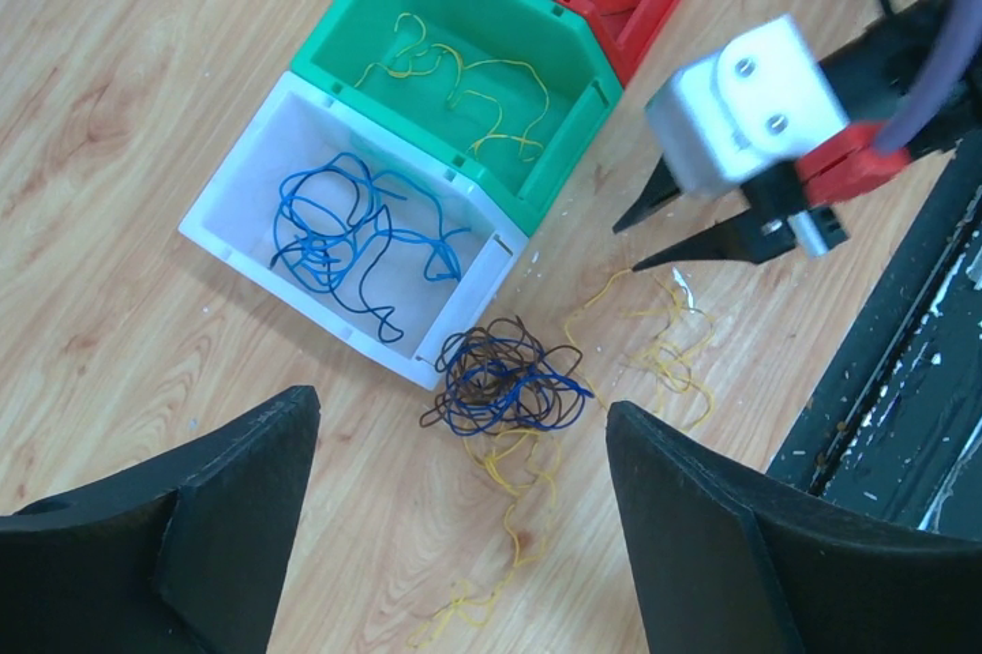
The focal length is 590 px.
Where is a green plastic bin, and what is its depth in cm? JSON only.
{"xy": [438, 112], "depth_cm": 43.3}
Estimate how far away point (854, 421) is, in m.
0.40
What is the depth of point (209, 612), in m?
0.09
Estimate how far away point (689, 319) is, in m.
0.41
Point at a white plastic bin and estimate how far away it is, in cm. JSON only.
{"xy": [306, 128], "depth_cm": 39.6}
